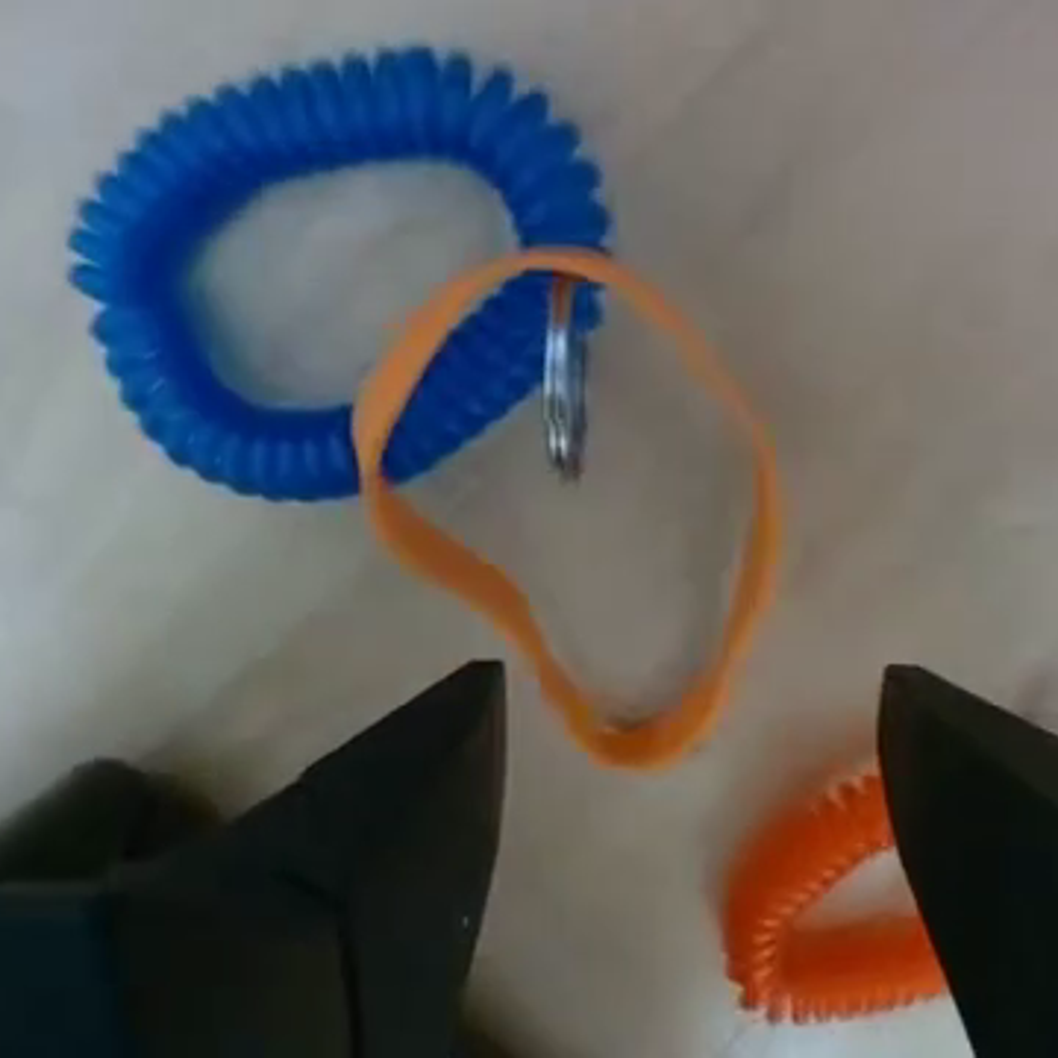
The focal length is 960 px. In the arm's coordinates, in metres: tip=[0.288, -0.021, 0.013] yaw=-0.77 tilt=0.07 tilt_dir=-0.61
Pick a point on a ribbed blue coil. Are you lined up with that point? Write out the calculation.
Ribbed blue coil: at (389, 107)
Where the gripper would land: (658, 623)
Gap right in the image ≈ -0.032 m
Gap up in the image ≈ 0.064 m
Image right, in the arm's axes = (cos(yaw), sin(yaw)) = (cos(-0.77), sin(-0.77)) = (0.718, -0.696)
Image up, in the arm's axes = (-sin(yaw), cos(yaw)) = (0.696, 0.718)
Move = gap right × image right + gap up × image up = -0.032 × (0.718, -0.696) + 0.064 × (0.696, 0.718) = (0.022, 0.068) m
Target = tip + move = (0.288, -0.021) + (0.022, 0.068) = (0.310, 0.047) m
Length of the move = √(0.022² + 0.068²) = 0.071 m
Lined up (within 0.02 m)? 0.071 ≥ 0.02, so no
